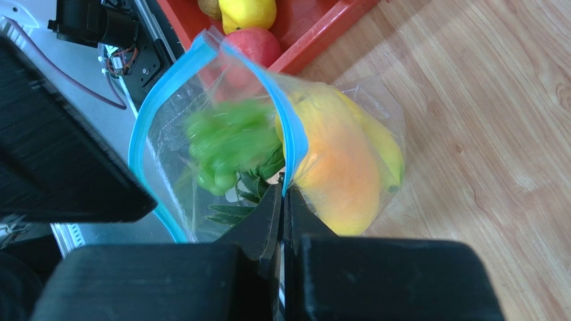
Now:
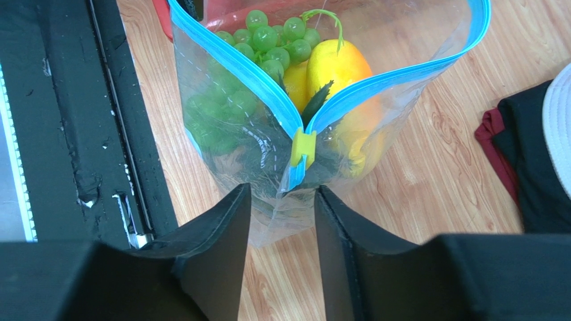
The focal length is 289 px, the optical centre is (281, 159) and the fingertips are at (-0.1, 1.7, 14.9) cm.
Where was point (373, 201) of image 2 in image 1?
[471, 216]
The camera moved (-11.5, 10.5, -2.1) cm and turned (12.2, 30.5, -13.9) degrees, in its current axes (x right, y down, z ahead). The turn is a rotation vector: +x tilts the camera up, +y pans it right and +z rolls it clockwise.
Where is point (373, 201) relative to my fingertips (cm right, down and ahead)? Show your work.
Same point in image 1: (471, 216)
Lens distortion: small
Corrected for the turn = (471, 216) rotated by (-12.2, -30.5, 13.9) degrees = (279, 293)
Parallax in x = 279 - 373 = -94 px
Pixels from centre = 279 - 281 = -2 px
Depth = (focal length * move right - pixels from centre * move ahead) / parallax = (289 * (-11.5) - (-2) * (-2.1)) / (-94) = (-3323.5 - 4.2) / (-94) = -3327.7 / (-94) = 35.4 cm
Right of the camera = (x - centre x) * depth / focal length = (373 - 281) * 35.4 / 289 = 11.3 cm
Down from the camera = (y - centre y) * depth / focal length = (201 - 159) * 35.4 / 289 = 5.1 cm
Offset = (right, down, depth) - fingertips = (11.3, 5.1, 35.4) - (-0.1, 1.7, 14.9) = (11.4, 3.4, 20.5) cm
Would closing now pinch that exact spot? no
